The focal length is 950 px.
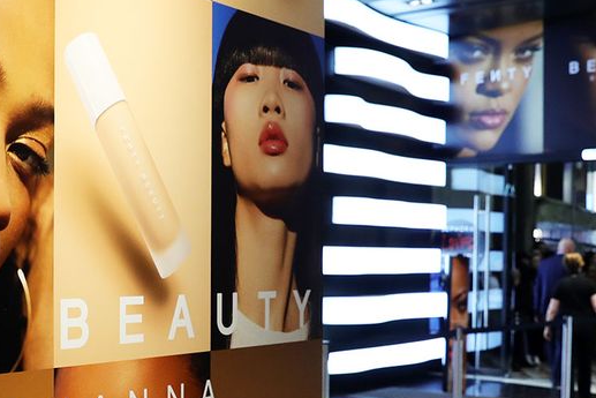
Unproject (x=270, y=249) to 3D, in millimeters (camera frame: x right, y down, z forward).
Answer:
(-66, 121, 2241)

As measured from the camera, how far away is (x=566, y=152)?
465 inches

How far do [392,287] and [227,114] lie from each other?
32.3ft

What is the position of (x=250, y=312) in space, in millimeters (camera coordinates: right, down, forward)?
(-110, 261, 2179)

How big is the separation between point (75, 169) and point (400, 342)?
1041 centimetres

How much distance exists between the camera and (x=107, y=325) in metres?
1.75

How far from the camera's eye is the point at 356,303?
1110cm

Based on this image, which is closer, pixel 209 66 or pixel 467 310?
pixel 209 66

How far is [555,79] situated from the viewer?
39.4 feet

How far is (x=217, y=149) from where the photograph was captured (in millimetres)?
2079

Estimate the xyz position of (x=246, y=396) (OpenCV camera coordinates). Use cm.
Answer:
(-12, 46, 217)

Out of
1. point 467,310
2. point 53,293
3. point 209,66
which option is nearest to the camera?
point 53,293

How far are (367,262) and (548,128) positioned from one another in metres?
2.82

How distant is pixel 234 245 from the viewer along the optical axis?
2.13 m

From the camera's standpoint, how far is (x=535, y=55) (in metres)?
12.2

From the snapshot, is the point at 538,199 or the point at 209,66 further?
the point at 538,199

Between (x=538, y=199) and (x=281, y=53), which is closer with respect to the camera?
(x=281, y=53)

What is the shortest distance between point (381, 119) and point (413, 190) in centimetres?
118

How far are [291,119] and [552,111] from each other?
33.4 ft

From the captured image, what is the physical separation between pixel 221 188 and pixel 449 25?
10.8 m

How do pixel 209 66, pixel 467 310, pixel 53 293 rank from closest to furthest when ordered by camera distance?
pixel 53 293 → pixel 209 66 → pixel 467 310

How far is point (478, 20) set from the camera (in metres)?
12.2

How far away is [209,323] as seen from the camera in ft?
6.67
